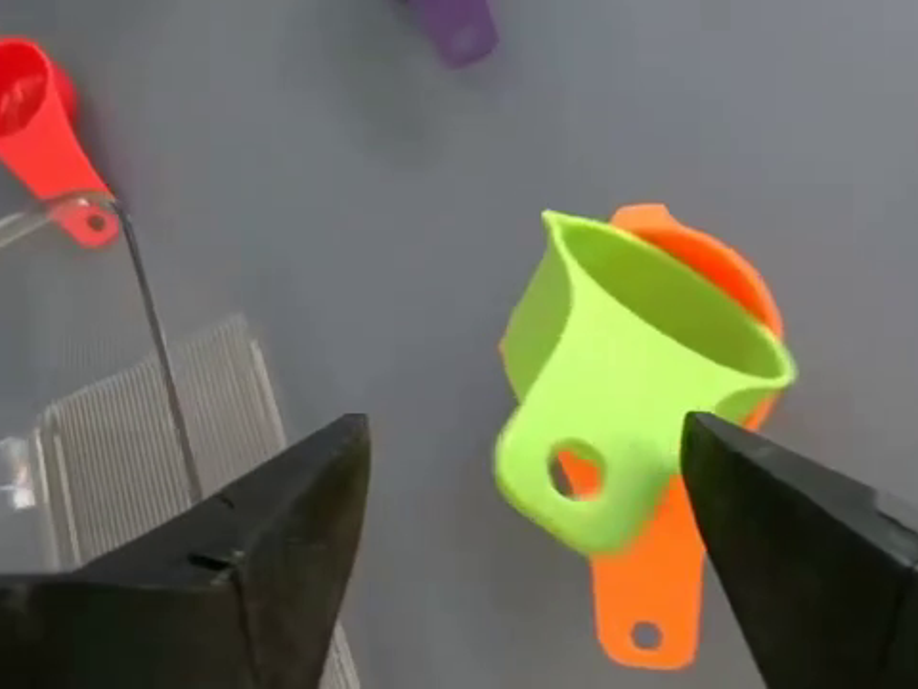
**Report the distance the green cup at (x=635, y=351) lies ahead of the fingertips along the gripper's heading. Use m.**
0.019 meters

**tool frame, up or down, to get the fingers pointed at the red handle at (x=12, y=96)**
Up

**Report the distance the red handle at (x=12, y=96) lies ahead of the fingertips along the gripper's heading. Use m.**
0.286 meters

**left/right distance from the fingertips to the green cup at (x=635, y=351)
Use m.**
Right 0.019 meters

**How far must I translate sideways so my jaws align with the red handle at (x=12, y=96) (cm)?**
Left 28.2 centimeters

